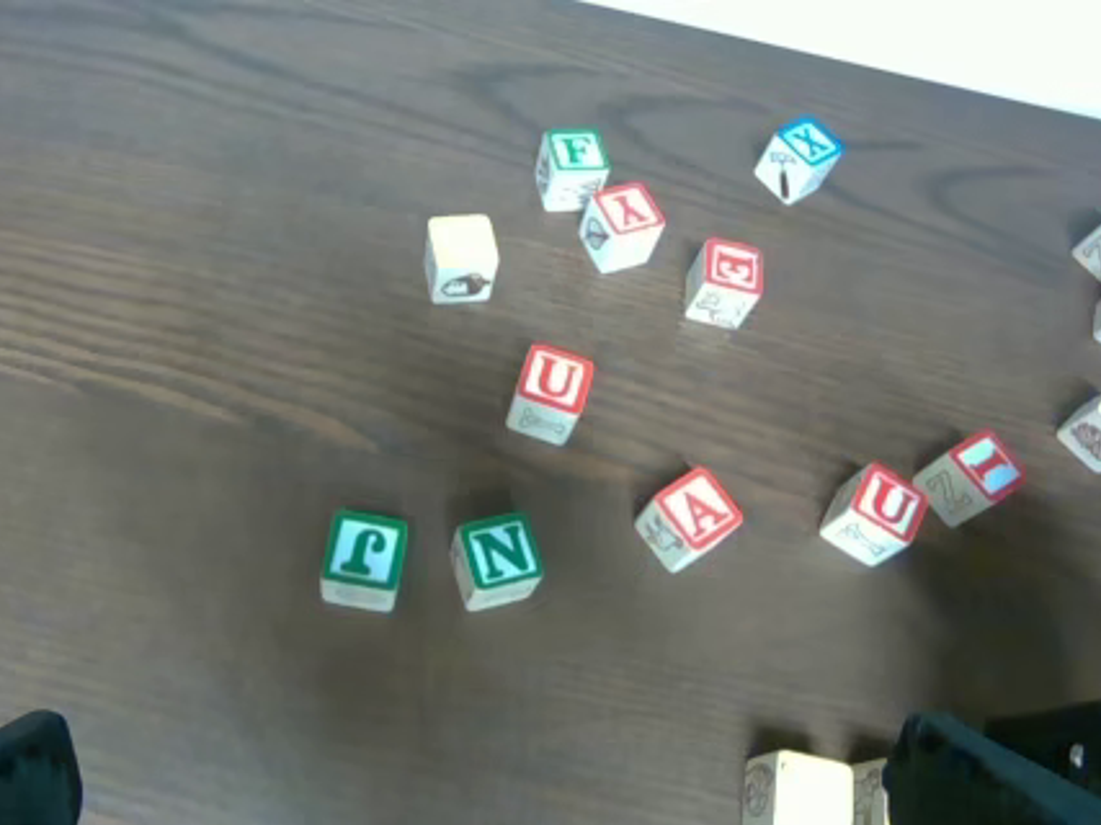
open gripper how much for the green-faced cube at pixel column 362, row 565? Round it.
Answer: 3 cm
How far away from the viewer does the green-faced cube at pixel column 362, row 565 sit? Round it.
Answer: 33 cm
